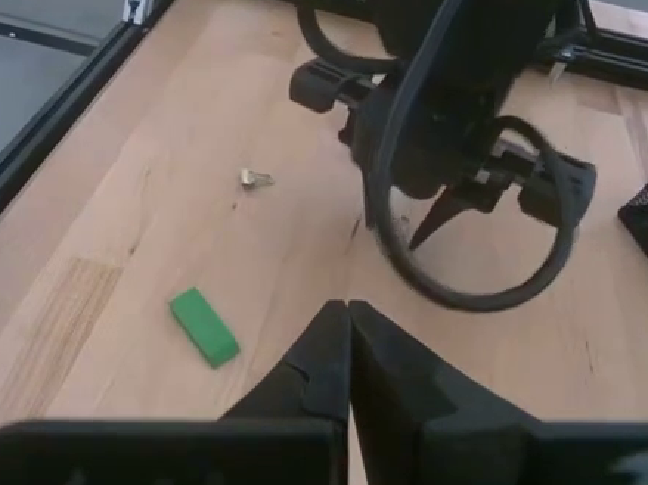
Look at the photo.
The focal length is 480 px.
The range from the camera to the spot at (x=259, y=37) is 472 mm.
In this image, the depth of the spot at (x=169, y=75) is roughly 416 mm.
Between the spot at (x=356, y=12) and the spot at (x=275, y=224), the one more in the foreground is the spot at (x=275, y=224).
The depth of the spot at (x=160, y=55) is 431 mm.
The depth gap between the spot at (x=555, y=361) and the farther spot at (x=99, y=61) is 101 mm.
distance from the spot at (x=160, y=55) to the spot at (x=259, y=37) is roughly 100 mm
The Euclidean distance from the spot at (x=555, y=361) to the spot at (x=275, y=224) measures 203 mm.
